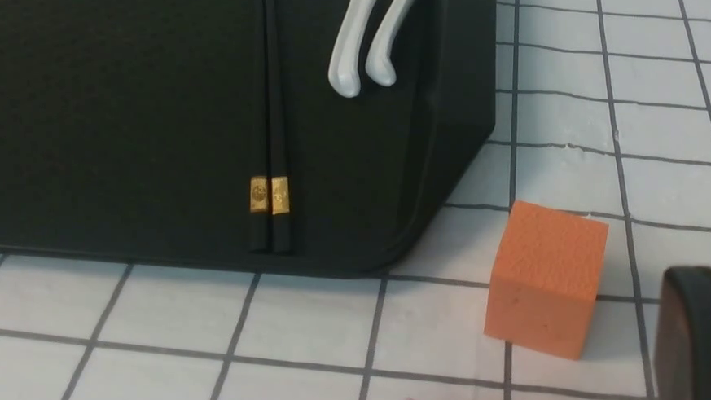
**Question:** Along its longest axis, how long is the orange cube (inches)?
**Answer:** 1.9 inches

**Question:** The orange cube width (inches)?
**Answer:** 1.3 inches

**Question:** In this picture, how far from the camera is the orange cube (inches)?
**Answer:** 9.3 inches

